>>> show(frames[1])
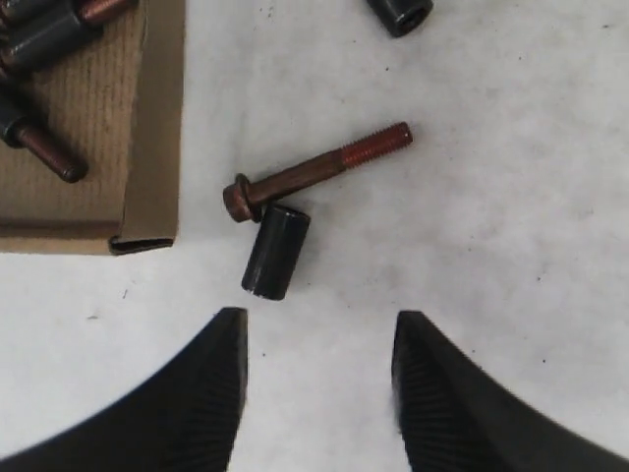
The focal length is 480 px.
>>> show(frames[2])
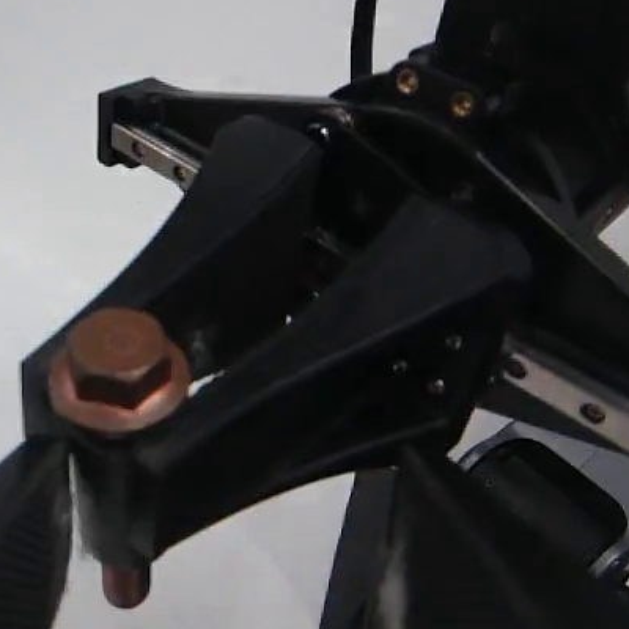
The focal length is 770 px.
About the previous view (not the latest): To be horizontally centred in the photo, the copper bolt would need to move right.
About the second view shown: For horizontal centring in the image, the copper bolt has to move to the right.
